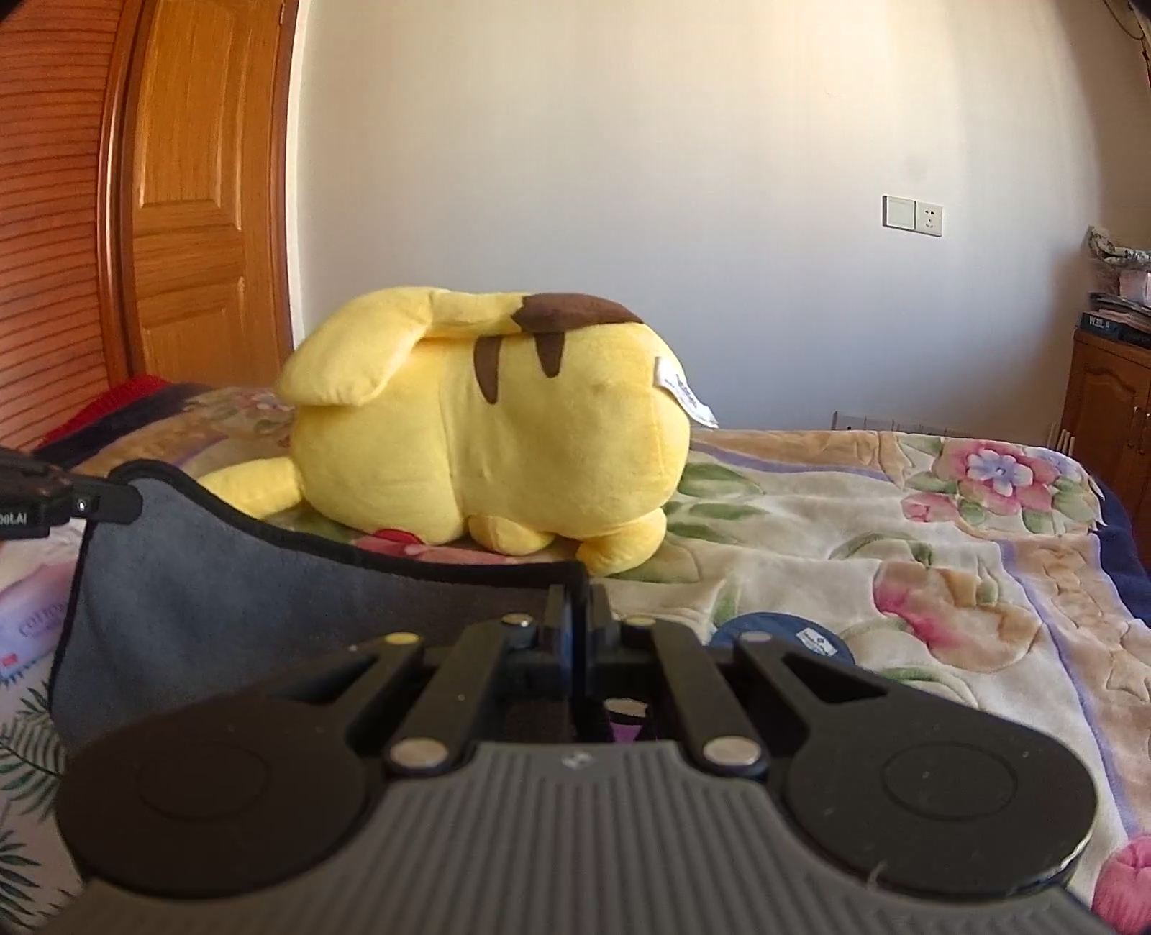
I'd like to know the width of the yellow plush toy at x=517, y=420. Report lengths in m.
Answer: Roughly 0.22 metres.
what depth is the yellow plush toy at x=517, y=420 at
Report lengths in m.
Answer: Roughly 0.41 metres.
